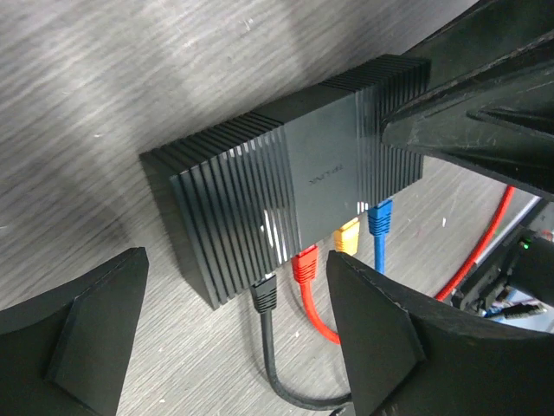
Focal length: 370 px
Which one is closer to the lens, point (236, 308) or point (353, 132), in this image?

Point (353, 132).

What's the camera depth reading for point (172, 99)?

About 5.5 inches.

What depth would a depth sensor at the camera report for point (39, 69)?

About 4.3 inches.

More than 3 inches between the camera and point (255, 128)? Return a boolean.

True

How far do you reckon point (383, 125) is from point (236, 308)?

About 4.7 inches.

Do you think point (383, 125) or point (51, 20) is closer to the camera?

Point (51, 20).

